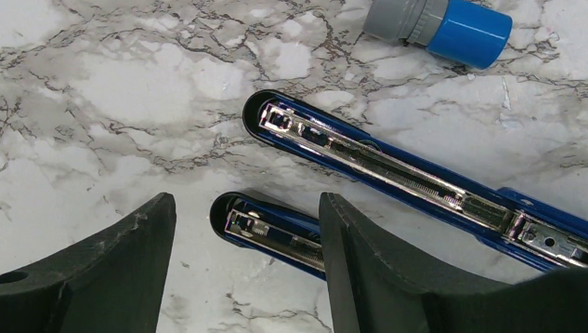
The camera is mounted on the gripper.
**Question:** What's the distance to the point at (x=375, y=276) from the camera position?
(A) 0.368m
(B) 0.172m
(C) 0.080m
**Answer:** C

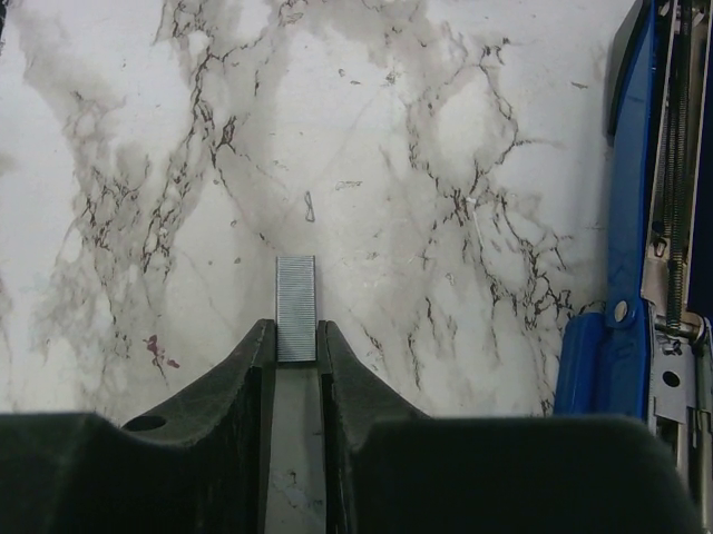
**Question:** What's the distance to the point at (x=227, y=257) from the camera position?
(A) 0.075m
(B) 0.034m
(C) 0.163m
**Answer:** C

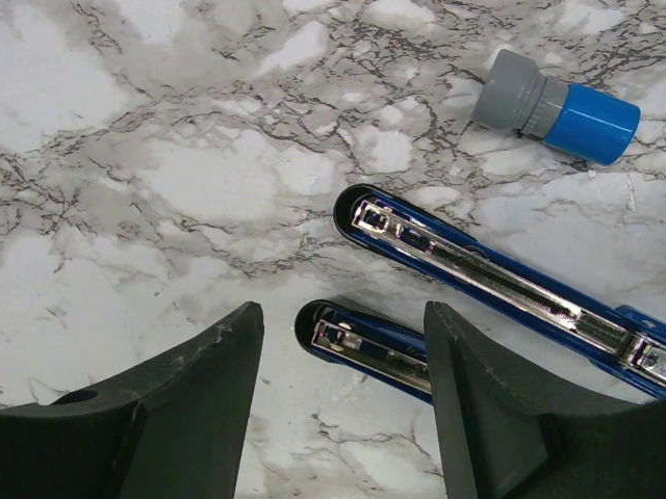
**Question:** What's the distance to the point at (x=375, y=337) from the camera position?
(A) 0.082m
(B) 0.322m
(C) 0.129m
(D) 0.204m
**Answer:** D

